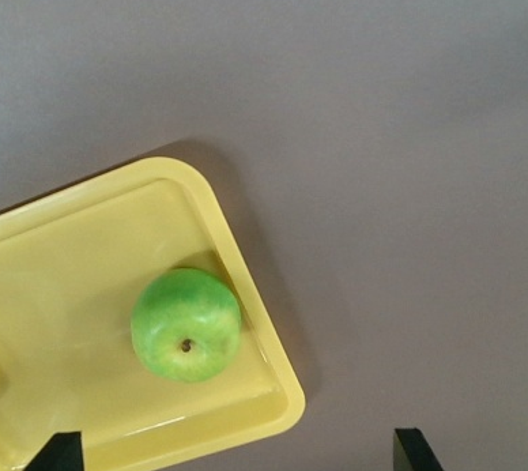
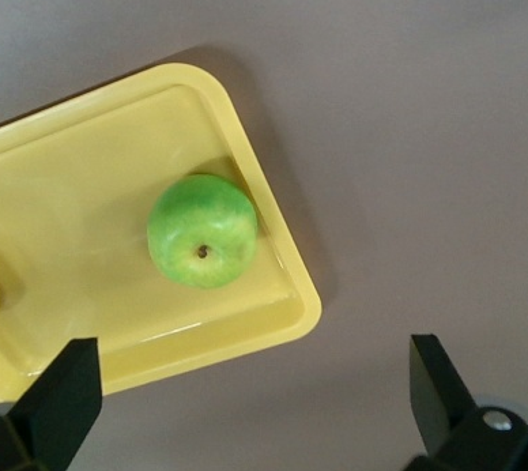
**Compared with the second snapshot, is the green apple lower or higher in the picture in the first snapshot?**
lower

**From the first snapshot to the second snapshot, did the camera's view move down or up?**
down

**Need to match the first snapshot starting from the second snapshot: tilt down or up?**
up

